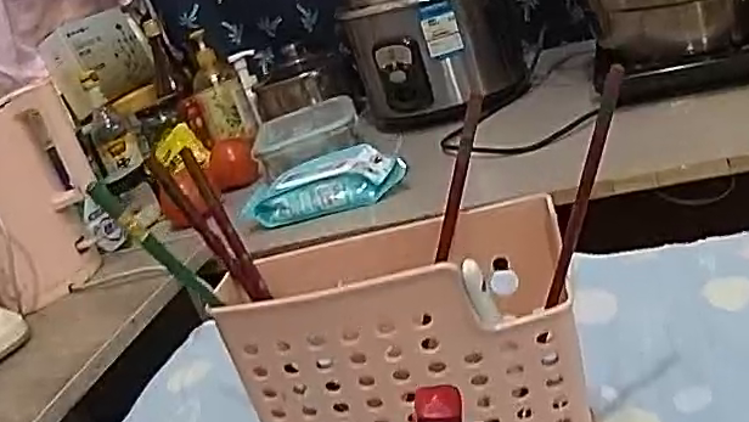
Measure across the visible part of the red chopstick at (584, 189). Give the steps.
Real size ≈ 13.3 cm
Edge pixels: (553, 307), (618, 64)
Size in pixels = √((618 - 553)² + (307 - 64)²) = 252 px
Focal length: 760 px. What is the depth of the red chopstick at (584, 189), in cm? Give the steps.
Depth = focal length × real size / size in pixels = 760 × 13.3 / 252 = 40.1 cm
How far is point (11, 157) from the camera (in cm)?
76.6
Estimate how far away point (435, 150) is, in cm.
95.9
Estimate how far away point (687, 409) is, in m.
0.43
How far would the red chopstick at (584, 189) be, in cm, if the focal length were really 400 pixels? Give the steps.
Depth = focal length × real size / size in pixels = 400 × 13.3 / 252 = 21.1 cm
